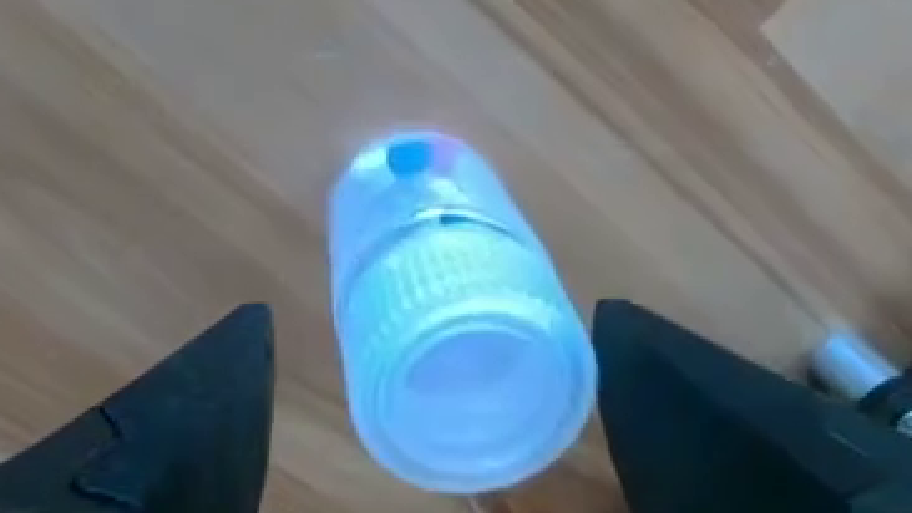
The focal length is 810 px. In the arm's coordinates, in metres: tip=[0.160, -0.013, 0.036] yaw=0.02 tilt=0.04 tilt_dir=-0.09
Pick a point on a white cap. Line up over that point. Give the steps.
White cap: pixel (459, 367)
Where the gripper would land: (446, 335)
Error right in the image ~ 0.001 m
Error up in the image ~ 0.000 m
Image right, in the arm's axes = (cos(yaw), sin(yaw)) = (cos(0.02), sin(0.02)) = (1.000, 0.020)
Image up, in the arm's axes = (-sin(yaw), cos(yaw)) = (-0.020, 1.000)
Move = error right * image right + error up * image up = 0.001 * (1.000, 0.020) + 0.000 * (-0.020, 1.000) = (0.001, 0.000) m
New position = tip + move = (0.160, -0.013) + (0.001, 0.000) = (0.161, -0.013) m
Length of the move = sqrt(0.001**2 + 0.000**2) = 0.001 m
Lined up before moving (within 0.02 m)? 0.001 < 0.02, so yes
